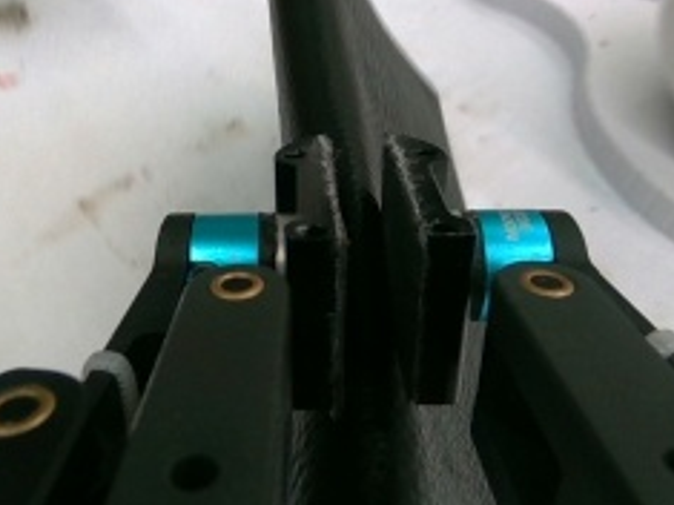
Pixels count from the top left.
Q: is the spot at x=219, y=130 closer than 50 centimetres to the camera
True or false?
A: true
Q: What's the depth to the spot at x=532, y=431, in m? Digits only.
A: 0.070
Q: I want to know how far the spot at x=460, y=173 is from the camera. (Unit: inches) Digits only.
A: 9.8
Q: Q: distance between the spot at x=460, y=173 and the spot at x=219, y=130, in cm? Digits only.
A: 10.1
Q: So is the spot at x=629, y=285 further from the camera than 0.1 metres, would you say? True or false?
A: true
